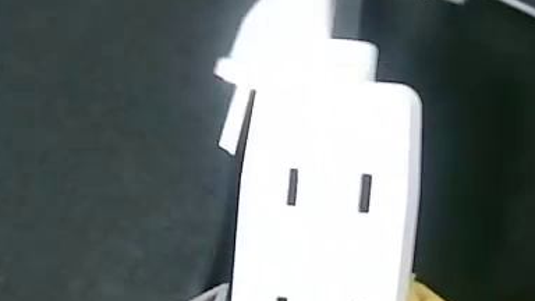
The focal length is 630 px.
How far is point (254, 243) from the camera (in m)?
0.106
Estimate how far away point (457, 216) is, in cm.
12.2
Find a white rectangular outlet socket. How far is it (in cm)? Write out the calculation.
Location: (332, 162)
Opposite edges: (239, 216), (414, 233)
Apparent span = sqrt((414 - 239)^2 + (233 - 216)^2) = 176 px
Real span ≈ 2.9 cm
Depth = focal length * real span / apparent span = 630 * 2.9 / 176 = 10.4 cm
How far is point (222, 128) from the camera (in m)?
0.148
